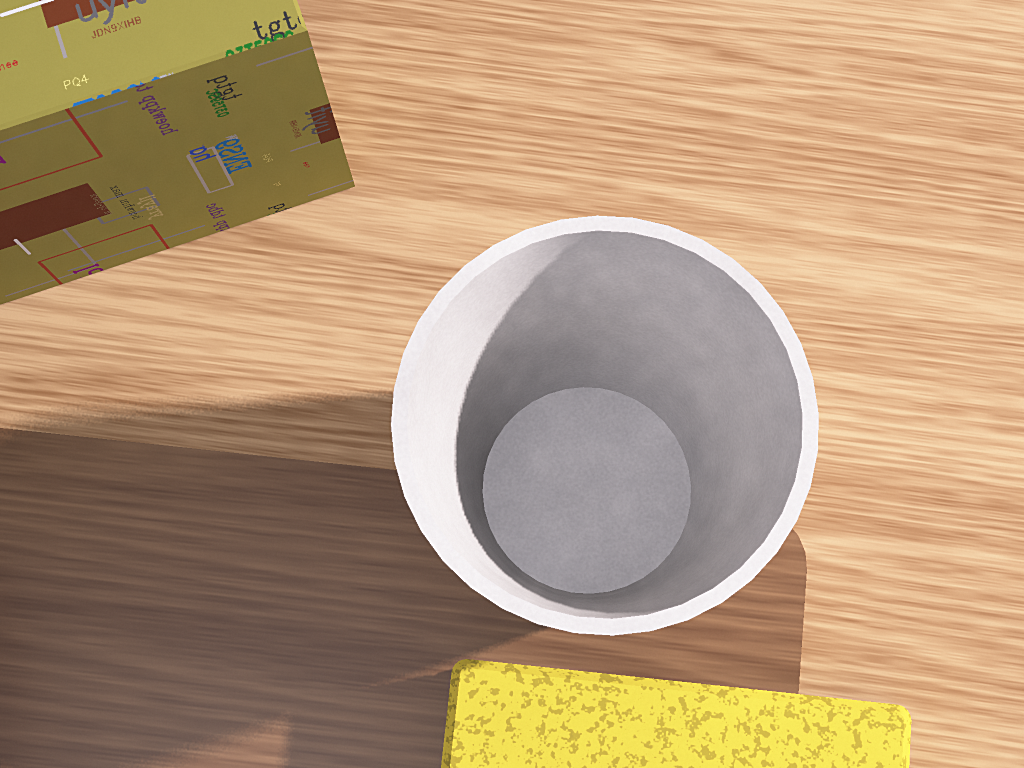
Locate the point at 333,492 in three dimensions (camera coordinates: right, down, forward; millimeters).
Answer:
(-44, 26, 386)

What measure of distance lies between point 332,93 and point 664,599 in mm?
171

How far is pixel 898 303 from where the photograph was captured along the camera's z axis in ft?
1.297

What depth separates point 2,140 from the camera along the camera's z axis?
1.027 ft

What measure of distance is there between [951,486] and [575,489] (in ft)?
0.301

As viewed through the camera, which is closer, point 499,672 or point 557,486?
point 499,672

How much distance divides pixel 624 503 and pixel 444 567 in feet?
0.151

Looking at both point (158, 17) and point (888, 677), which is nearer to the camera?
point (158, 17)

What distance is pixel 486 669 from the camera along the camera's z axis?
1.131 feet

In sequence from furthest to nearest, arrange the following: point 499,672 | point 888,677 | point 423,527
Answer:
point 888,677, point 499,672, point 423,527

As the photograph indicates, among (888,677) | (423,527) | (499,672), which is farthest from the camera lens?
(888,677)

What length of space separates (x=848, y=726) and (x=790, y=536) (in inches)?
2.19

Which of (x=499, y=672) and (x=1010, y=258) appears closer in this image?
(x=499, y=672)

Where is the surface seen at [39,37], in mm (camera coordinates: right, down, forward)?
(-93, -68, 312)

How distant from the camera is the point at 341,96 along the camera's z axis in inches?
16.08

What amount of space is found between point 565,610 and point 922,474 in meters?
0.127

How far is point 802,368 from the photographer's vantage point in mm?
299

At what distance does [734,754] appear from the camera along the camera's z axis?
0.340 meters

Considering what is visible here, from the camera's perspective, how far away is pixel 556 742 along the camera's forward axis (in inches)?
13.44

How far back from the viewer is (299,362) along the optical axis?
39.3 cm

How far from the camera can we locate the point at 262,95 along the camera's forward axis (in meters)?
0.334

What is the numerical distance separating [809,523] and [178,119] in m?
0.176

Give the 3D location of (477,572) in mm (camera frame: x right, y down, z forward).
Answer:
(-6, 35, 291)
